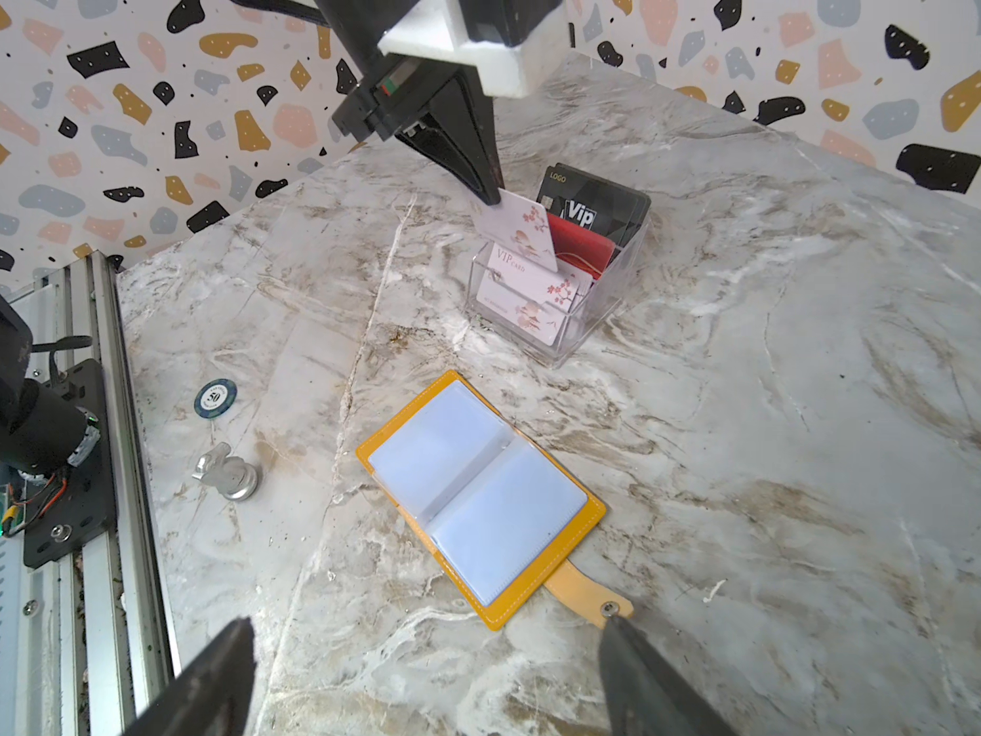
Q: Which lies at the greater depth: the black card or the card holder at pixel x=500, y=512?
A: the black card
Q: Please tell me how long the black card is. Report lengths in centimetres.
A: 9.1 cm
